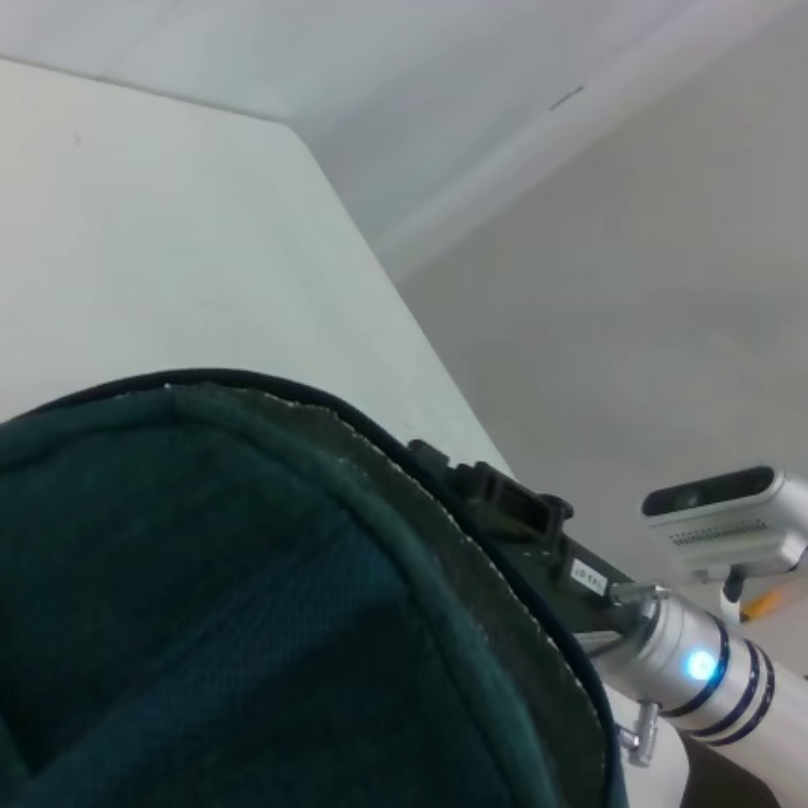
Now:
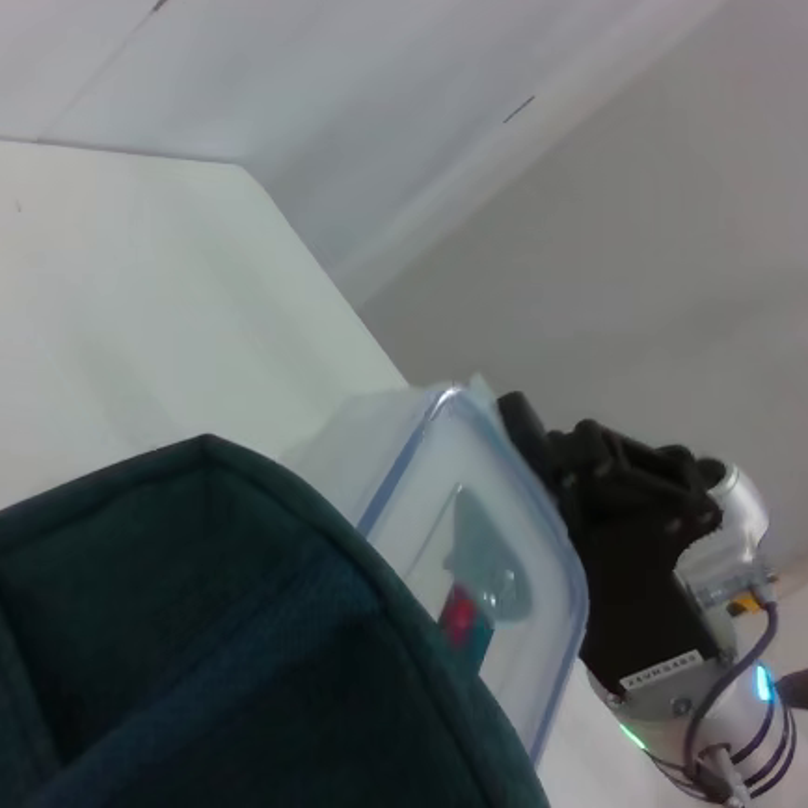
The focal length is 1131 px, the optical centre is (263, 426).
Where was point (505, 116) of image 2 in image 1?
[551, 103]
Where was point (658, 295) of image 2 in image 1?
[687, 296]
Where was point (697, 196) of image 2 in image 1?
[735, 201]
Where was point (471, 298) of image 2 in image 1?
[502, 286]
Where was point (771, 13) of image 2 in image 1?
out of view
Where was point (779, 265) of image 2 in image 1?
out of view
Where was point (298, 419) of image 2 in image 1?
[326, 372]
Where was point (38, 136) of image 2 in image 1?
[99, 74]
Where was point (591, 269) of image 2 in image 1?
[623, 265]
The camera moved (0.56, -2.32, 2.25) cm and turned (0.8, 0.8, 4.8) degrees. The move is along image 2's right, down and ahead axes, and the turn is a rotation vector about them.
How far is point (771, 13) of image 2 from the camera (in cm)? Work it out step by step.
In image 1: out of view, so can't triangulate
Depth ≈ 134.4 cm
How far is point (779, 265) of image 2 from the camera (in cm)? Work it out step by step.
In image 1: out of view, so can't triangulate
Depth ≈ 142.3 cm
